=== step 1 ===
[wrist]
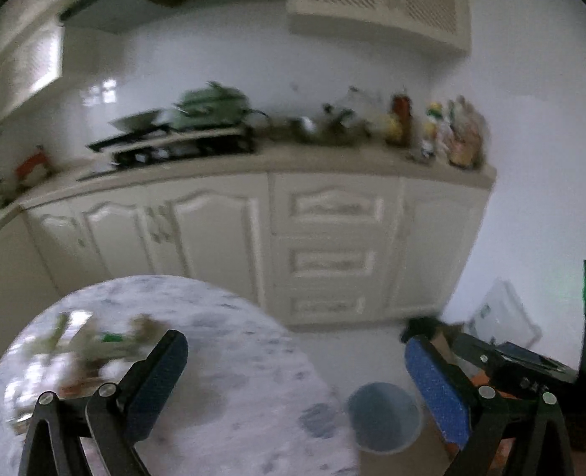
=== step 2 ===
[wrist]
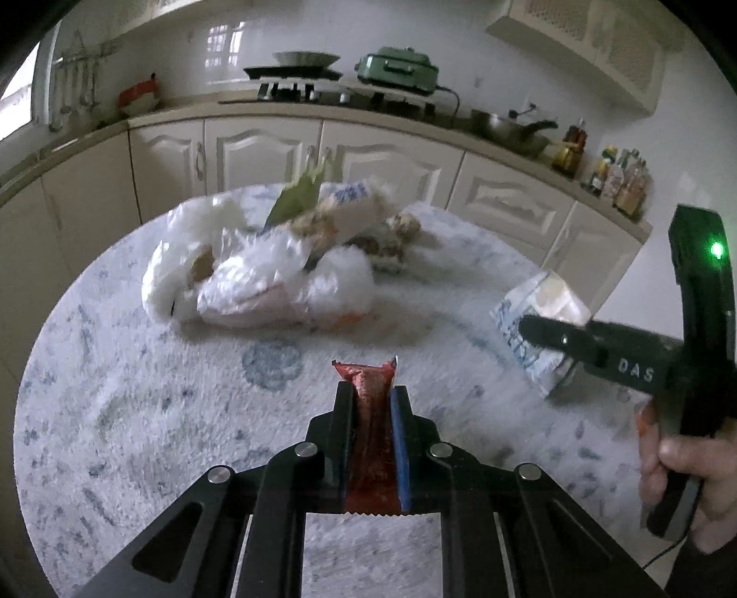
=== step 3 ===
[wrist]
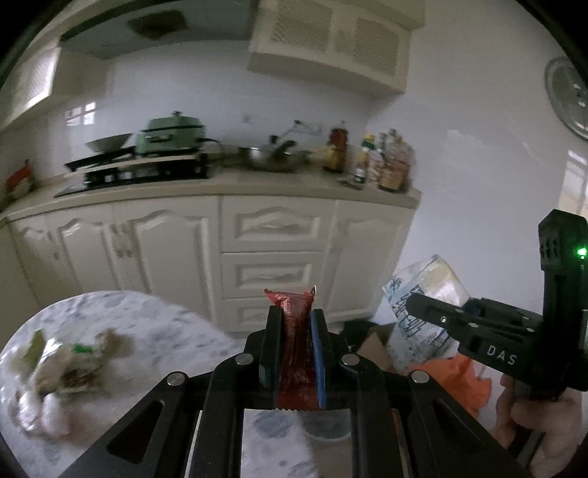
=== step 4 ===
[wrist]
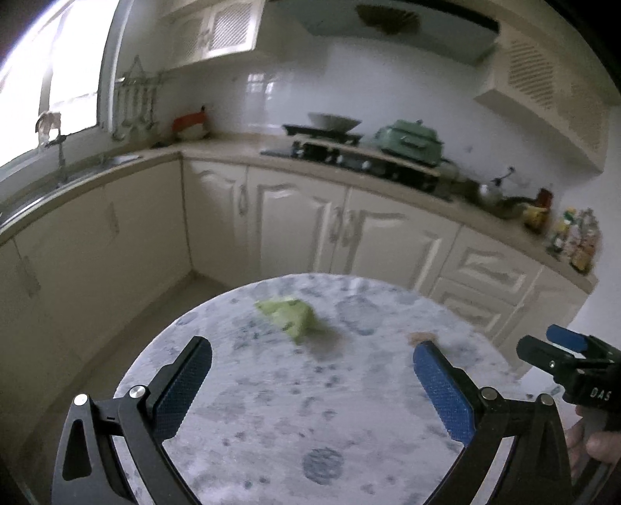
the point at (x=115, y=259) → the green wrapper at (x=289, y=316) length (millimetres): 886
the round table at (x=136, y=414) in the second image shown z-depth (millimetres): 110
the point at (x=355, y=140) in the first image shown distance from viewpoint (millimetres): 851
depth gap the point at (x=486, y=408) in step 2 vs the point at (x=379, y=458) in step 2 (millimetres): 69
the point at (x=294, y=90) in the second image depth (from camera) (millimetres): 776
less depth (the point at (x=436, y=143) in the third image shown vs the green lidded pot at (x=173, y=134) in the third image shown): green lidded pot at (x=173, y=134) in the third image shown
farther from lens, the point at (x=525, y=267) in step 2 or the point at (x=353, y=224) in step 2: point at (x=525, y=267) in step 2
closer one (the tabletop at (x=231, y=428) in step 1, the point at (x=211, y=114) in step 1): tabletop at (x=231, y=428) in step 1
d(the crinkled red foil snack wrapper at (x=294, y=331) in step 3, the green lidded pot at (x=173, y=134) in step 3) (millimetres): 754
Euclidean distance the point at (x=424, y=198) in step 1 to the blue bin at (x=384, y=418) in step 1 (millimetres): 713
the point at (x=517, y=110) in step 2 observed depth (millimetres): 948
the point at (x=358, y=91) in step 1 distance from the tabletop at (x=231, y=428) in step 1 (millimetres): 1235
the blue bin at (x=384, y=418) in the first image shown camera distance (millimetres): 660
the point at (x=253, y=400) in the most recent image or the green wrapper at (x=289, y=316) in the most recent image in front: point at (x=253, y=400) in the most recent image
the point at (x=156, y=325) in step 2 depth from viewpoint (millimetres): 156
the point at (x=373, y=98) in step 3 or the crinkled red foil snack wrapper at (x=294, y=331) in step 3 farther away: point at (x=373, y=98) in step 3
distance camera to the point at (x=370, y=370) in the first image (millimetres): 901
